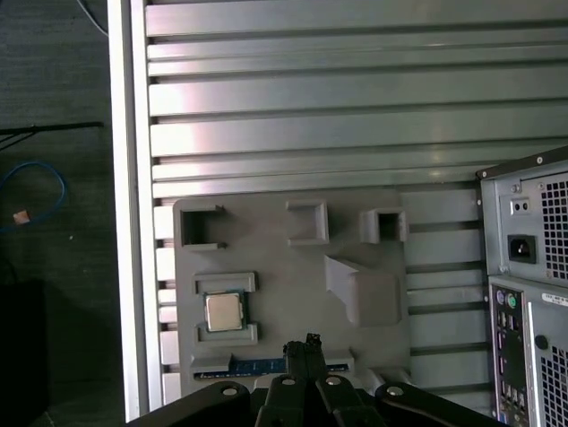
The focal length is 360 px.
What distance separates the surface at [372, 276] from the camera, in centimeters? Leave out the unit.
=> 20
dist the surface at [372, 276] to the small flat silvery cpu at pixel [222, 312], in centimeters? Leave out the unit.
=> 17
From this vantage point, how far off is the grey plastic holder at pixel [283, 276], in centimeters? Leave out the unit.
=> 34
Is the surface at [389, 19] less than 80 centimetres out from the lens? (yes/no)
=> Yes
